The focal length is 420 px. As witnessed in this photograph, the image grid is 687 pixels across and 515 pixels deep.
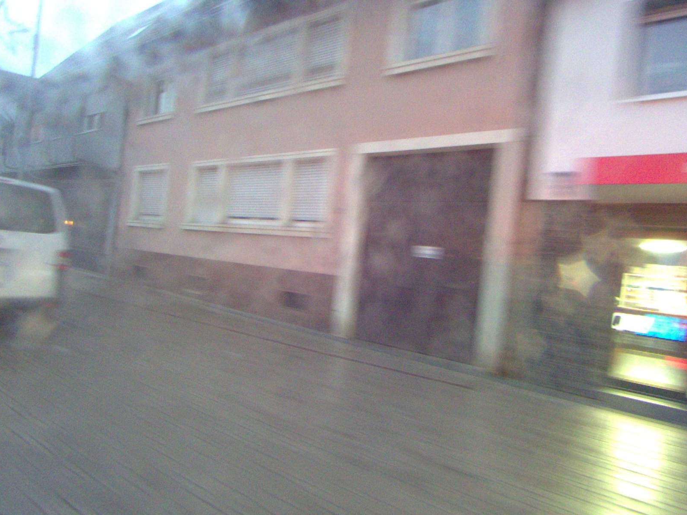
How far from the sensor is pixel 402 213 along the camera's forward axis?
791 centimetres

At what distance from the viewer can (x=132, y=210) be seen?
12.7 m

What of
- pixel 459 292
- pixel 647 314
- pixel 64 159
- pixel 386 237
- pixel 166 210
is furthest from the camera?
pixel 64 159

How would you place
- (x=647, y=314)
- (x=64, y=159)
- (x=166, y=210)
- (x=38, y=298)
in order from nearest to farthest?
(x=38, y=298) → (x=647, y=314) → (x=166, y=210) → (x=64, y=159)

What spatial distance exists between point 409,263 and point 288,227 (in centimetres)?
296

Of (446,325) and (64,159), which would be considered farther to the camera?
(64,159)

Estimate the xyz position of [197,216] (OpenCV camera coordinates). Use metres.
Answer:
(-3.90, -1.06, 11.22)

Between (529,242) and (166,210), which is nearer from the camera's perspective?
(529,242)

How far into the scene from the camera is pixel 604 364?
226 inches

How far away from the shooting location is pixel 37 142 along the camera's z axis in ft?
59.8

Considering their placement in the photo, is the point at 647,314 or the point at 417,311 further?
the point at 417,311

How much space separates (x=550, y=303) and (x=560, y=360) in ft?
2.53

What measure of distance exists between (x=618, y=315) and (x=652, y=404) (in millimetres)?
1178

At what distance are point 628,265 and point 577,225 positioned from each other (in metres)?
0.90

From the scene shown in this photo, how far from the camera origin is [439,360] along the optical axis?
282 inches

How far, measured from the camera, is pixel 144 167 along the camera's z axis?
1251 centimetres

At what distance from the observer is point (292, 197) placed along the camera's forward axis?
9.31 metres

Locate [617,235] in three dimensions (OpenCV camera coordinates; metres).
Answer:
(3.66, -0.28, 5.84)

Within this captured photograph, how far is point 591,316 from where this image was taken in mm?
5902

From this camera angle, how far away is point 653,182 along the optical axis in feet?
15.8

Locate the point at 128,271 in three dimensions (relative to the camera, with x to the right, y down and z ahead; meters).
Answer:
(-6.59, 0.41, 12.71)

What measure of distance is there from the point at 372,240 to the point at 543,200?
3.08 metres

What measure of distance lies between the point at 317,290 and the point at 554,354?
4363 mm
